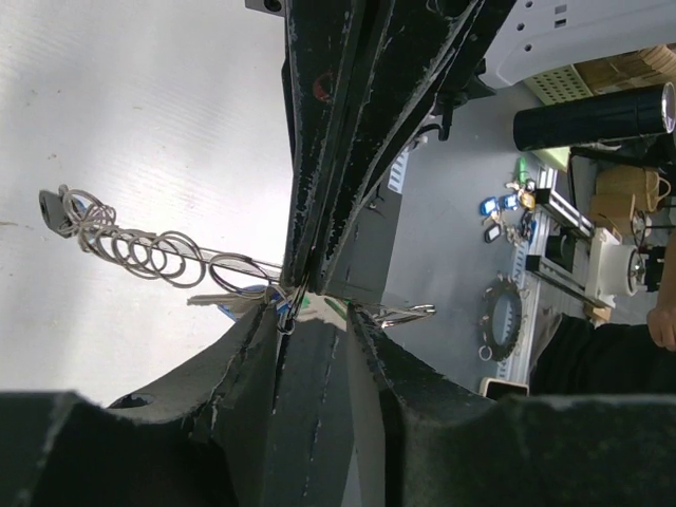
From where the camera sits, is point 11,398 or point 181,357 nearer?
point 11,398

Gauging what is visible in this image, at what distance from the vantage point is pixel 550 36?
0.392m

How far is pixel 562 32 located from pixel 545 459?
44.0 cm

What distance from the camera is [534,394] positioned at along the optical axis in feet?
3.396

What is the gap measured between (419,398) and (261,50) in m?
0.416

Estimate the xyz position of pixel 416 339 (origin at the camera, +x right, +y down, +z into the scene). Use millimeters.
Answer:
(102, 113, 608)

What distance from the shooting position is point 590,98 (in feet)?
2.353

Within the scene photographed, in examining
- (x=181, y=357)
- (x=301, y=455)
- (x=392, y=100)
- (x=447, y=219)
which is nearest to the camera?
(x=392, y=100)

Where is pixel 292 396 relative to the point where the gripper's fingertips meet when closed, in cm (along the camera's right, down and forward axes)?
(-3.8, 12.5, 31.1)

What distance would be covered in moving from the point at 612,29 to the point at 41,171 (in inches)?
17.13

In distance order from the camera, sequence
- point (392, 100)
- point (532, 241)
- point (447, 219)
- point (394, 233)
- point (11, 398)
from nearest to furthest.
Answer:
point (11, 398), point (392, 100), point (394, 233), point (447, 219), point (532, 241)

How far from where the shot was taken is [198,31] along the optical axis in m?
0.377

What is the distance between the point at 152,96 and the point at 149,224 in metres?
0.100

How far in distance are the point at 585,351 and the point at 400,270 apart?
69.0 cm

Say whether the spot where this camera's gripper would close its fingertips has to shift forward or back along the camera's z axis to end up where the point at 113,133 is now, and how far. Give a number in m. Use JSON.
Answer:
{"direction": "forward", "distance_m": 0.184}

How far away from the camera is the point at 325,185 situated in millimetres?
117

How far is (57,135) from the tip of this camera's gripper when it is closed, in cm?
26.3

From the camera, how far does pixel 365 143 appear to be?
0.111 meters

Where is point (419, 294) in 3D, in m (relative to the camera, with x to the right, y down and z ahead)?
(0.107, 0.054, 0.609)

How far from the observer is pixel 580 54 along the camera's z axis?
385mm

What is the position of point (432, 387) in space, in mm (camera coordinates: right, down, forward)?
(17, 24, 82)

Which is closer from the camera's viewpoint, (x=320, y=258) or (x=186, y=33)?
(x=320, y=258)

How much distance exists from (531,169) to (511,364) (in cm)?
34.6

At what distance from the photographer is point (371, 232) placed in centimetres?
53.5

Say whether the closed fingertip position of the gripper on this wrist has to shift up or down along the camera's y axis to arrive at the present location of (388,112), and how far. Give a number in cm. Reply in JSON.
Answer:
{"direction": "up", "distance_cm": 5.2}

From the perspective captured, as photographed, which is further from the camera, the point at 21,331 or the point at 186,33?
the point at 186,33

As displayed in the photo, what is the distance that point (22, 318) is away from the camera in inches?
11.62
